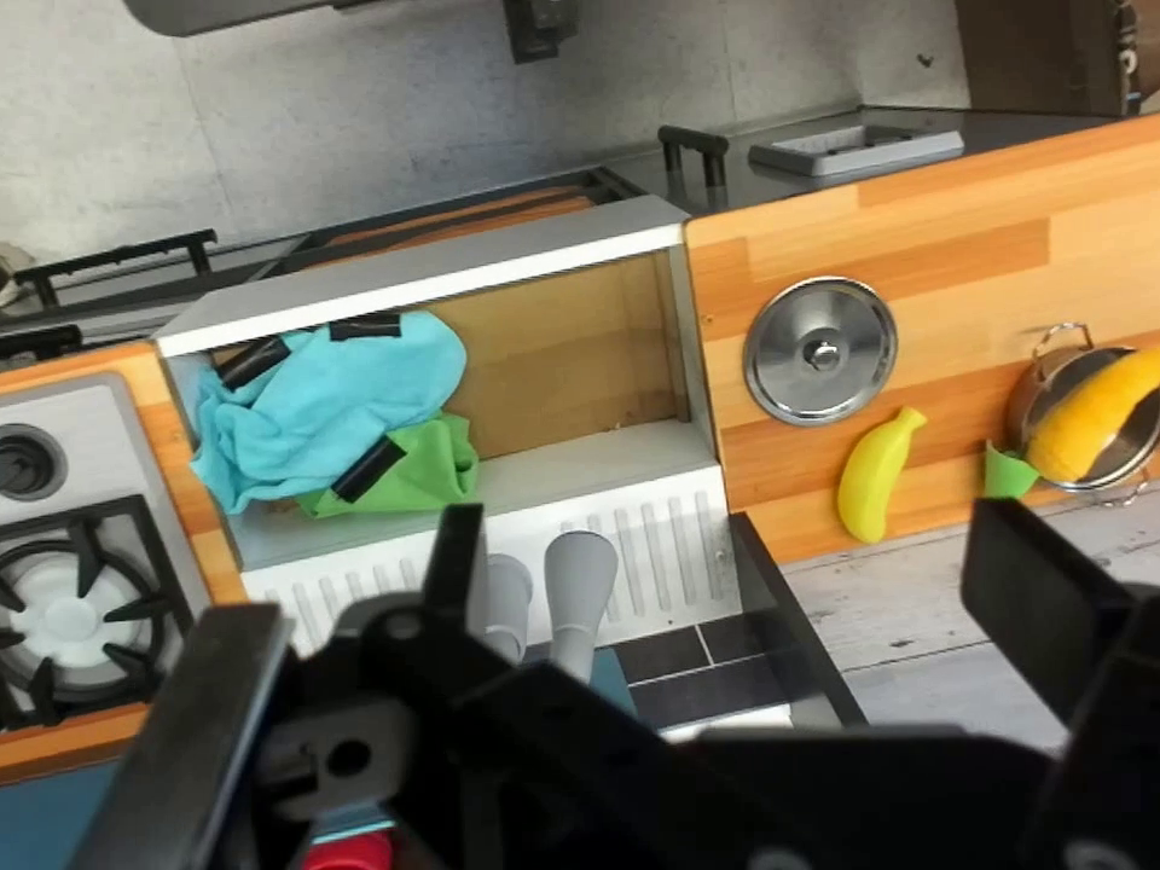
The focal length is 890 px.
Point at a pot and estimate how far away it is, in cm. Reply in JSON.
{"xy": [1060, 370], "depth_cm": 57.9}
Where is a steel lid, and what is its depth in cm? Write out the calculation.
Position in the image: (824, 330)
Edge pixels: (758, 403), (881, 300)
Apparent size = sqrt((881 - 758)**2 + (403 - 300)**2) = 160 px
True size ~ 10.0 cm
Depth = focal length * true size / apparent size = 890 * 10.0 / 160 = 55.6 cm
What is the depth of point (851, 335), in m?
0.564
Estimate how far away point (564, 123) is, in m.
1.089
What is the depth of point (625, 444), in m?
0.652
